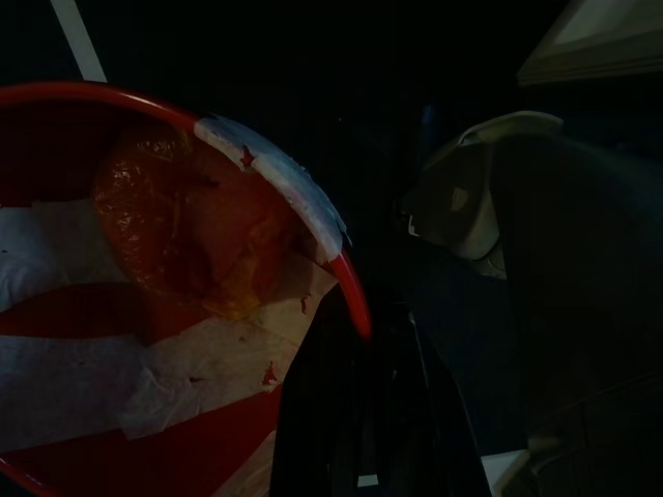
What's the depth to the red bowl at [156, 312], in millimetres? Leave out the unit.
156
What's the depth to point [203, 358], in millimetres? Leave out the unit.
155
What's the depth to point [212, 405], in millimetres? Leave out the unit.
151
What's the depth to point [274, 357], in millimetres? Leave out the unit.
148
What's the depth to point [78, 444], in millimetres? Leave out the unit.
135
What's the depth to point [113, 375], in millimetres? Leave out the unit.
151
